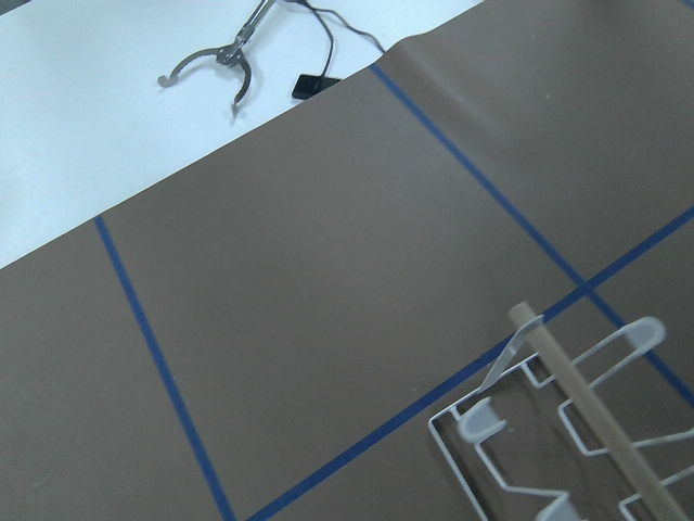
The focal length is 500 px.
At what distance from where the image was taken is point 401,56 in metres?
0.680

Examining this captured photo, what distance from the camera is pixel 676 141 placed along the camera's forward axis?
1.909 feet

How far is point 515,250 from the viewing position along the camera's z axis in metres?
0.542

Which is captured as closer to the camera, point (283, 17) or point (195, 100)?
point (195, 100)

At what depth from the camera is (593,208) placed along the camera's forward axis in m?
0.555

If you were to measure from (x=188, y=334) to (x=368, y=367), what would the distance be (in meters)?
0.195

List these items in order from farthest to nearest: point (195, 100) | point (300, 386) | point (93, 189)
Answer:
point (195, 100)
point (93, 189)
point (300, 386)

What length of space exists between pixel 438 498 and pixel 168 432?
10.37 inches

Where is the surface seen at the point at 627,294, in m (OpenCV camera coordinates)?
(0.283, 0.032, 0.508)

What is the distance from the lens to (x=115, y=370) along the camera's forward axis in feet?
1.729

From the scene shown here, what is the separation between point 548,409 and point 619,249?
0.194 metres

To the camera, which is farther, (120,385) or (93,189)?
(93,189)

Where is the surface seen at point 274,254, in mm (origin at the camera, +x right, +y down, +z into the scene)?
(-82, -9, 569)

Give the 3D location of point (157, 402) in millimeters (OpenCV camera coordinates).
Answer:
(-191, 140, 507)

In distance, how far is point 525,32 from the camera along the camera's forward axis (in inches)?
26.74

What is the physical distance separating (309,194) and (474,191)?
0.631 feet

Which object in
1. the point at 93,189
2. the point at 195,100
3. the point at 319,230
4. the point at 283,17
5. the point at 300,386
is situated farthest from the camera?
the point at 283,17

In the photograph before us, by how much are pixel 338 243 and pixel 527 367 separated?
235 millimetres

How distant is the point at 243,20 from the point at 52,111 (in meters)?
0.365

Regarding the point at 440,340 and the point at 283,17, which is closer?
the point at 440,340

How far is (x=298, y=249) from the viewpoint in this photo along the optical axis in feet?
1.867

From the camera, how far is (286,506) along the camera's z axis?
1.484 ft

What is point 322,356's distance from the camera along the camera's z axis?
1.677 ft
